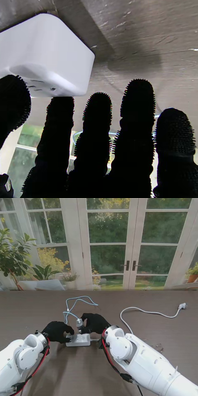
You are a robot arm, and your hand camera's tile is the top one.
Which object lies further away from the lens, the surface at (31, 45) or the surface at (117, 65)? Tell me briefly.
Answer:
Farther: the surface at (117, 65)
Which object lies further away from the lens, the surface at (10, 107) or the surface at (187, 131)? Tell me briefly.
Answer:
Farther: the surface at (187, 131)
camera distance: the surface at (9, 60) less than the surface at (97, 74)? Return a boolean.
Answer:
True
What's the depth of the strip at (27, 56) in this frame? Tell me briefly.
Answer:
Looks like 8.1 centimetres.
